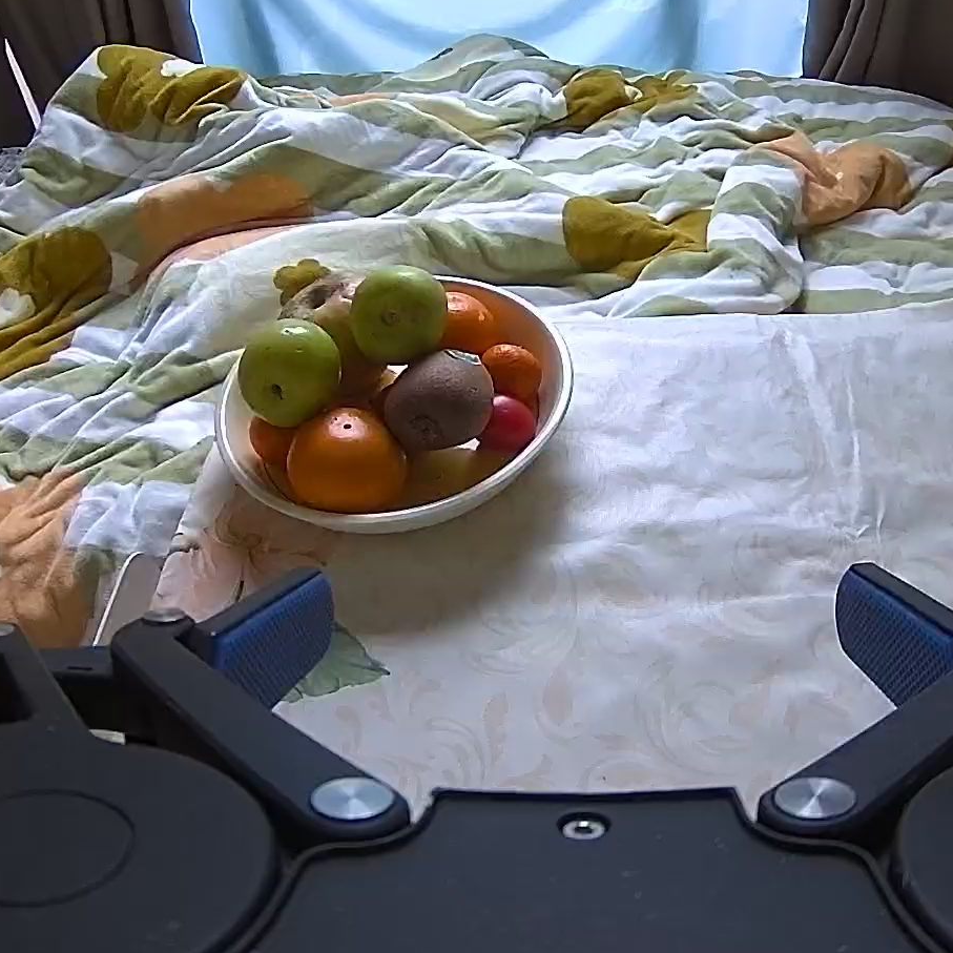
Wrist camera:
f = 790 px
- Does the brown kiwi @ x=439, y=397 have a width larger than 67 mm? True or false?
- false
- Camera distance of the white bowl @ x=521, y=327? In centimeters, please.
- Close to 45.5 cm.
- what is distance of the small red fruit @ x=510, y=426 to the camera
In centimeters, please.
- The camera is 39.3 cm from the small red fruit @ x=510, y=426.
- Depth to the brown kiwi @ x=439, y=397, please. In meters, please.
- Estimated at 0.359 m.
